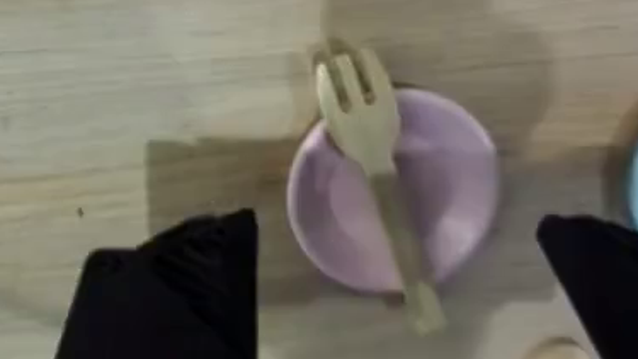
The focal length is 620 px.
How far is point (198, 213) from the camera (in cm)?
24.0
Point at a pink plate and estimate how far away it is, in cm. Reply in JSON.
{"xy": [444, 153], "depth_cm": 22.9}
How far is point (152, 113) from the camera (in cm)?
22.9
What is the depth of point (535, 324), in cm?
25.9
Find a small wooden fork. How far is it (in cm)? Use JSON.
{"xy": [358, 102], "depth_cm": 21.6}
